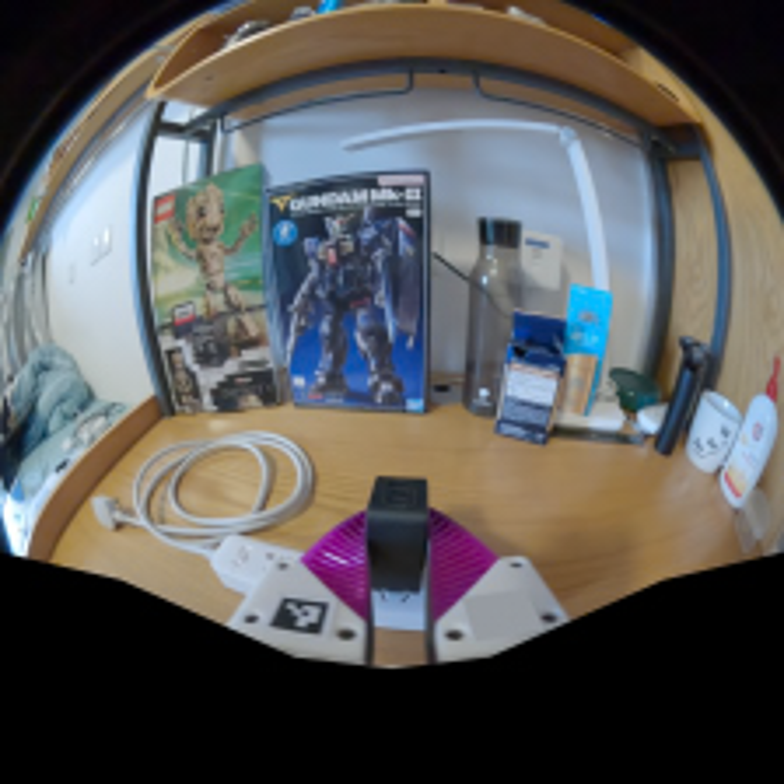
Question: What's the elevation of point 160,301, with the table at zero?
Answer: 0.186 metres

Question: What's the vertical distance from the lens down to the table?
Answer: 0.215 metres

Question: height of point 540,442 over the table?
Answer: 0.000 metres

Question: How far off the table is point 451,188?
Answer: 0.320 metres

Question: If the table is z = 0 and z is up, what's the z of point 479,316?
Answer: 0.133 metres

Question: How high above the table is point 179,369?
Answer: 0.077 metres

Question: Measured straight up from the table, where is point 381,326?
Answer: 0.123 metres

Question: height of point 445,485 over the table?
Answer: 0.000 metres

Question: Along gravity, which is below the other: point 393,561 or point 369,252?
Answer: Point 393,561

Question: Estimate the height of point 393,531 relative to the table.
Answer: 0.110 metres

